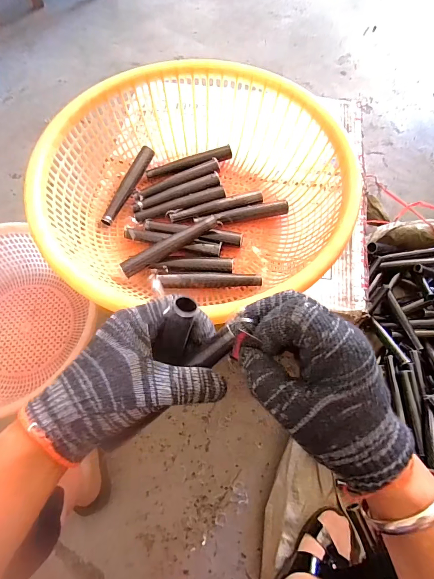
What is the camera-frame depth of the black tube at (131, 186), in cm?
51.7
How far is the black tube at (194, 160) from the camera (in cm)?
54.3
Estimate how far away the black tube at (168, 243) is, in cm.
46.0
